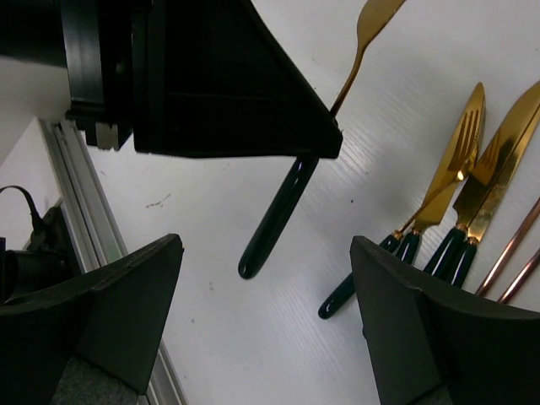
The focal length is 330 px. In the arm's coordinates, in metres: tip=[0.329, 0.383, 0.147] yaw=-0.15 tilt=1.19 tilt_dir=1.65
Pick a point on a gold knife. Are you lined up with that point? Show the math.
Gold knife: at (481, 196)
Going straight down, the gripper lands at: (351, 260)
Gap right in the picture ≈ 0.091 m
Gap up in the picture ≈ 0.038 m
Picture right, in the arm's axes = (cos(yaw), sin(yaw)) = (cos(-0.15), sin(-0.15)) = (0.989, -0.149)
Picture up, in the arm's axes = (-sin(yaw), cos(yaw)) = (0.149, 0.989)
Move = gap right × picture right + gap up × picture up = 0.091 × (0.989, -0.149) + 0.038 × (0.149, 0.989) = (0.096, 0.024) m
Goal = tip + move = (0.329, 0.383) + (0.096, 0.024) = (0.425, 0.407) m
Length of the move = √(0.096² + 0.024²) = 0.099 m
Lined up (within 0.02 m)? 0.099 ≥ 0.02, so no
